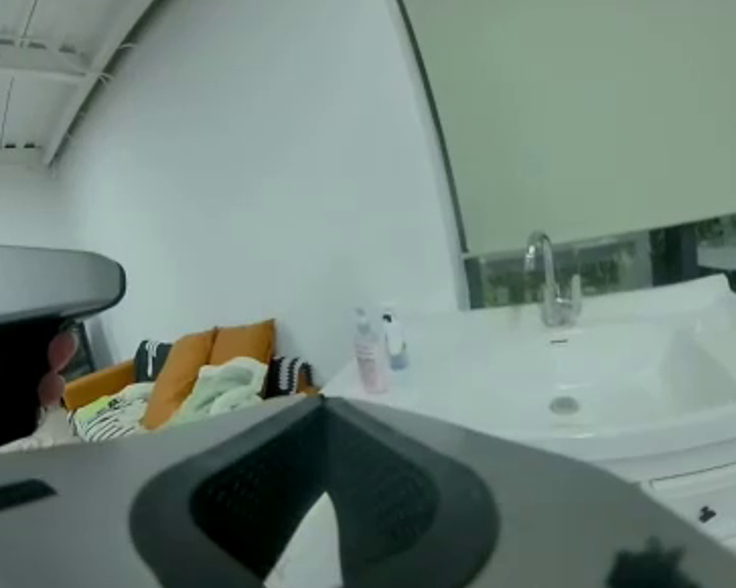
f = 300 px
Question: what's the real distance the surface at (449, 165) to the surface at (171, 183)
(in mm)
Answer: 1387 mm.

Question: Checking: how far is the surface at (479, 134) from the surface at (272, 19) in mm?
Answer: 919 mm.

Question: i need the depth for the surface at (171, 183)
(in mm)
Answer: 1348 mm.

